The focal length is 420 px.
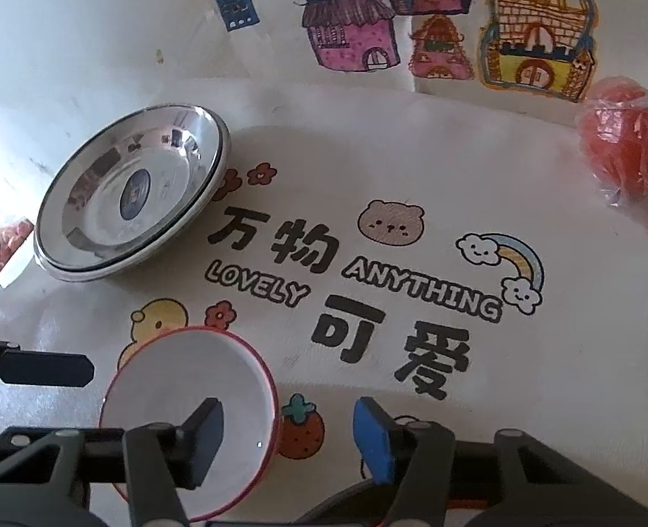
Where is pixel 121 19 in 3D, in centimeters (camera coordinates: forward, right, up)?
(35.4, -20.4, 26.5)

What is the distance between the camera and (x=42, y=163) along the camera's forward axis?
748 millimetres

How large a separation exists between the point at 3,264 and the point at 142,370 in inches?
51.92

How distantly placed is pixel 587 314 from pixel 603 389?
1.63 inches

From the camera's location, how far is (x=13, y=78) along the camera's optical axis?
50.3 centimetres

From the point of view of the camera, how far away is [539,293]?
20.4cm

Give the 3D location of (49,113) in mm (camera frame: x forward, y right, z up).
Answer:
(564, -449, 266)

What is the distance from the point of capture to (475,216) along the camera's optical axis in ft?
0.78

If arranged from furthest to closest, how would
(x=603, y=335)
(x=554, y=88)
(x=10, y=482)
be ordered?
(x=554, y=88), (x=603, y=335), (x=10, y=482)

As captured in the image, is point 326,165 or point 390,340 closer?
point 390,340

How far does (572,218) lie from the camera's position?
0.739ft

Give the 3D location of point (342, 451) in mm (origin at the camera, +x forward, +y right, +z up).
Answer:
(178, 10, -85)

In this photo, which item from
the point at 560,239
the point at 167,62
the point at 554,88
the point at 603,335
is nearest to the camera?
the point at 603,335

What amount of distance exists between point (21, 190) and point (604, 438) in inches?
51.04

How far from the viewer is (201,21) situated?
33.2 centimetres

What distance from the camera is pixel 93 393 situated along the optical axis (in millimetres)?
217

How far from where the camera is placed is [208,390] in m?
0.17

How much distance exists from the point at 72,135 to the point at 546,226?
0.70 meters

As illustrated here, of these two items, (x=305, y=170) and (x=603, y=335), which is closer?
(x=603, y=335)

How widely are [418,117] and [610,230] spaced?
0.16 meters

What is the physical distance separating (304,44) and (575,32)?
21.4 cm

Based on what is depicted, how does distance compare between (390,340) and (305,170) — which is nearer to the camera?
(390,340)

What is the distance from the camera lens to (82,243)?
0.27 metres
